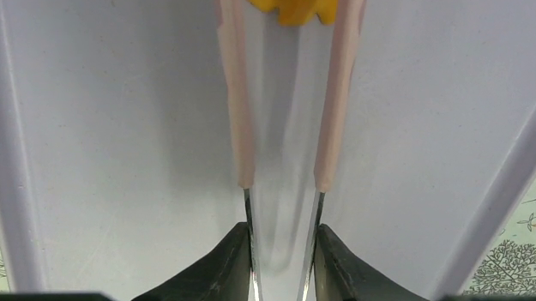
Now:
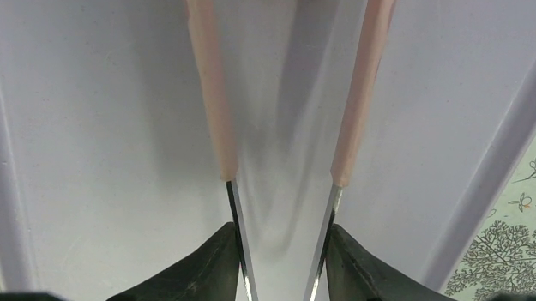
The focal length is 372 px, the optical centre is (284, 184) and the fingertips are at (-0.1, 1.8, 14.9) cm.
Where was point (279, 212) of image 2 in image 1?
[281, 236]
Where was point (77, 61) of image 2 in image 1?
[95, 88]
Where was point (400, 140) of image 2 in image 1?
[410, 162]
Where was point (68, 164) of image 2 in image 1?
[82, 185]
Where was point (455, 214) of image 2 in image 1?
[465, 234]
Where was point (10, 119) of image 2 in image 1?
[27, 144]
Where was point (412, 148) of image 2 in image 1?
[422, 170]
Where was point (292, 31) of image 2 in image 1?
[309, 58]
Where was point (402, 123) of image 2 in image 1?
[412, 145]
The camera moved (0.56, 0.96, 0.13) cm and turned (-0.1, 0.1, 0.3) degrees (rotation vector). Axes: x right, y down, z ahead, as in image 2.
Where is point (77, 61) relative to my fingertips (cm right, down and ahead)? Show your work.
Match in image 1: (95, 88)
Lens distortion: small
With the camera's turn undone = (95, 88) rotated by (0.1, -0.1, -0.3) degrees = (94, 88)
Parallax in y = 88 - 61 = 27 px
Pixels from centre = 88 - 184 = -96 px
Depth = (focal length × move down - pixels from centre × move ahead) / parallax = (372 × 0.96 - (-96) × 0.13) / 27 = (357.12 - (-12.48)) / 27 = 369.6 / 27 = 13.7 cm
Right of the camera = (x - centre x) × depth / focal length = (77 - 284) × 13.7 / 372 = -7.6 cm
Down from the camera = (y - centre y) × depth / focal length = (61 - 184) × 13.7 / 372 = -4.5 cm
From the fingertips = (right, down, depth) - fingertips = (-7.6, -4.5, 13.7) - (-0.1, 1.8, 14.9) = (-7.5, -6.3, -1.2) cm
Between the fingers? no
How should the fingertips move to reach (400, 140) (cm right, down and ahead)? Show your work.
Match in image 1: (410, 162)
Lens distortion: small
With the camera's turn undone = (410, 162) rotated by (0.1, -0.1, -0.3) degrees = (409, 161)
Parallax in y = 161 - 140 = 21 px
Pixels from centre = 161 - 184 = -23 px
Depth = (focal length × move down - pixels from centre × move ahead) / parallax = (372 × 0.96 - (-23) × 0.13) / 21 = (357.12 - (-2.99)) / 21 = 360.11 / 21 = 17.1 cm
Right of the camera = (x - centre x) × depth / focal length = (400 - 284) × 17.1 / 372 = 5.3 cm
Down from the camera = (y - centre y) × depth / focal length = (140 - 184) × 17.1 / 372 = -2.0 cm
From the fingertips = (right, down, depth) - fingertips = (5.3, -2.0, 17.1) - (-0.1, 1.8, 14.9) = (5.4, -3.8, 2.2) cm
Between the fingers? no
